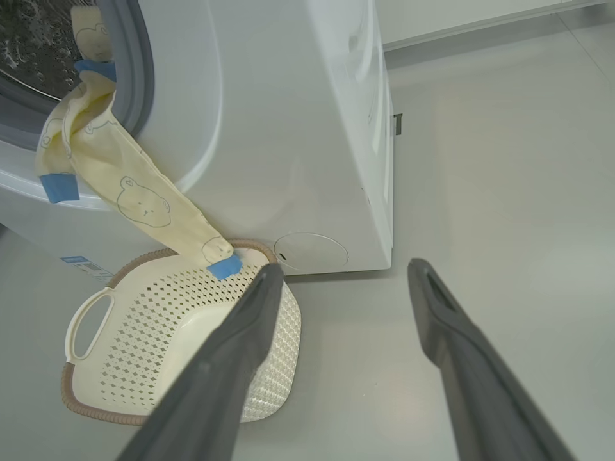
Camera distance of the basket at [90, 410], in centimetres?
36.9 centimetres
From the camera's point of view, is the clothes at [128, 185] more than 22 centimetres away? Return a boolean.
True
Which is the more distant of the surface at [15, 178] and the surface at [50, 151]?
The surface at [15, 178]
